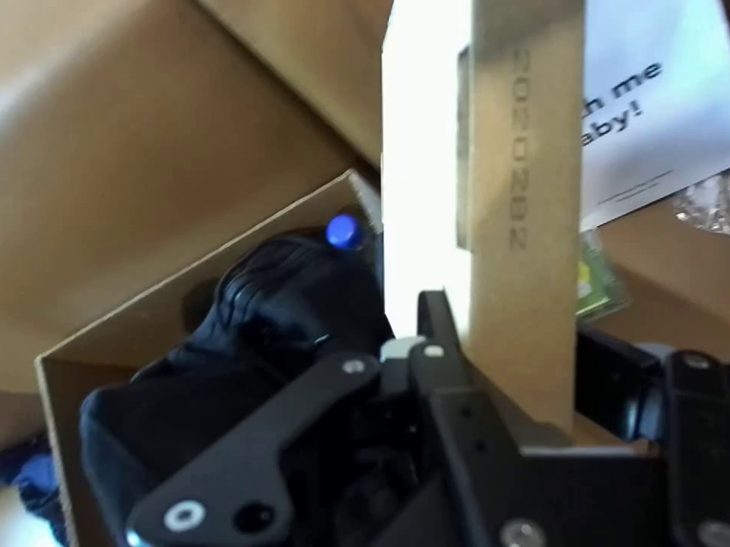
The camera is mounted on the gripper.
From the book at column 499, row 198, how far is the white paper at column 667, row 114? A rough figure will do.
Answer:
Just about 465 mm.
how far away is the point at column 176, row 110 from the camera in this shot
A rough figure will do.
Answer:
The camera is 445 mm from the point at column 176, row 110.
quick check: the book at column 499, row 198 or the white paper at column 667, row 114 closer to cam?
Answer:
That's the book.
Now determine: the point at column 358, row 128 or the point at column 477, row 74, which is farther from the camera?
Answer:
My answer is the point at column 358, row 128.
What's farther from the viewpoint: the point at column 157, row 143 or the point at column 226, row 257?
Answer:
Probably the point at column 226, row 257.
I want to know how far the point at column 719, row 236 is from the camera. A rough figure will do.
Answer:
That's 578 mm.
